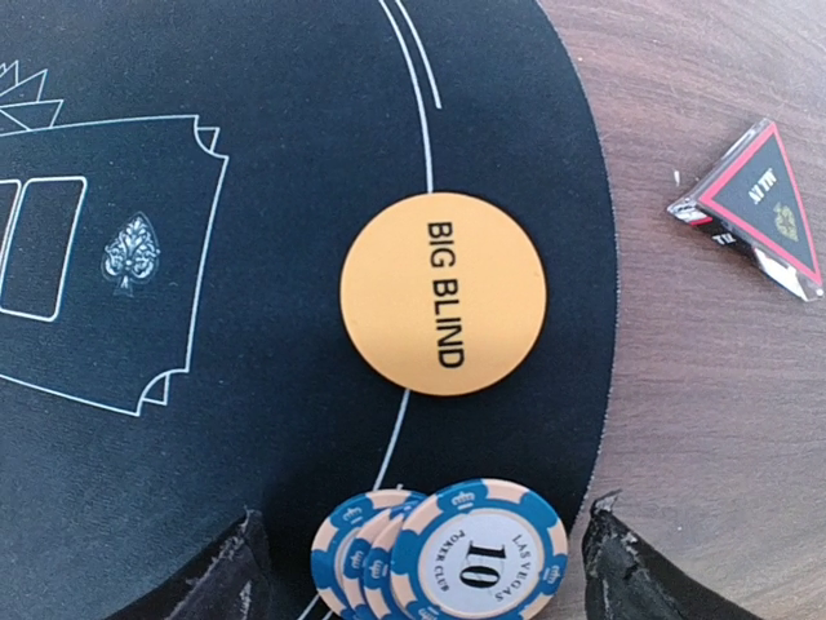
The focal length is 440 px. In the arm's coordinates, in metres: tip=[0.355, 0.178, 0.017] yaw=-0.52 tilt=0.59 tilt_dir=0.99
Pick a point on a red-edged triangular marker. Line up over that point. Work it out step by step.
Red-edged triangular marker: at (762, 213)
Where the gripper would land: (426, 541)
Gap right in the picture ≈ 0.107 m
Gap up in the picture ≈ 0.082 m
Picture right, in the arm's axes = (cos(yaw), sin(yaw)) = (cos(-0.52), sin(-0.52)) = (0.868, -0.497)
Picture up, in the arm's axes = (-sin(yaw), cos(yaw)) = (0.497, 0.868)
Move = gap right · picture right + gap up · picture up = 0.107 · (0.868, -0.497) + 0.082 · (0.497, 0.868) = (0.134, 0.018) m
Target = tip + move = (0.355, 0.178) + (0.134, 0.018) = (0.489, 0.196) m
Length of the move = √(0.134² + 0.018²) = 0.135 m
Lined up already (within 0.02 m)? 0.135 ≥ 0.02, so no
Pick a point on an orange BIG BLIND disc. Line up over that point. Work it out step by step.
Orange BIG BLIND disc: at (443, 293)
Where the gripper would land: (426, 541)
Gap right in the picture ≈ 0.005 m
Gap up in the picture ≈ 0.057 m
Picture right, in the arm's axes = (cos(yaw), sin(yaw)) = (cos(-0.52), sin(-0.52)) = (0.868, -0.497)
Picture up, in the arm's axes = (-sin(yaw), cos(yaw)) = (0.497, 0.868)
Move = gap right · picture right + gap up · picture up = 0.005 · (0.868, -0.497) + 0.057 · (0.497, 0.868) = (0.033, 0.047) m
Target = tip + move = (0.355, 0.178) + (0.033, 0.047) = (0.388, 0.225) m
Length of the move = √(0.033² + 0.047²) = 0.057 m
Lined up already (within 0.02 m)? 0.057 ≥ 0.02, so no
